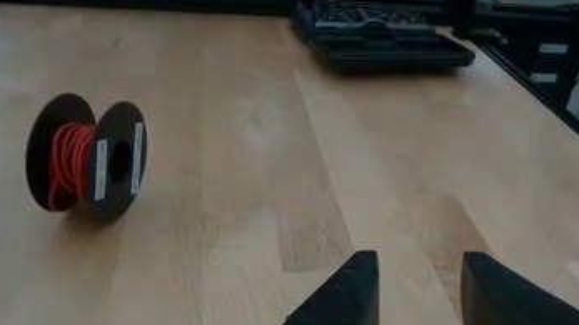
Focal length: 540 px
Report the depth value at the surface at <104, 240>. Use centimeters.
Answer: 31.7 centimeters.
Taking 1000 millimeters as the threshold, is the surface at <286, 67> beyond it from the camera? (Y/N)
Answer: N.
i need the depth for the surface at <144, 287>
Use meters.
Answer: 0.287 meters.
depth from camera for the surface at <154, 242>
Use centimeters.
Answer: 31.8 centimeters.
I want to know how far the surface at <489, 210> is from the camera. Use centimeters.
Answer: 35.8 centimeters.
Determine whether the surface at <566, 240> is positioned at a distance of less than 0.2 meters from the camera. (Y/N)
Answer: N.
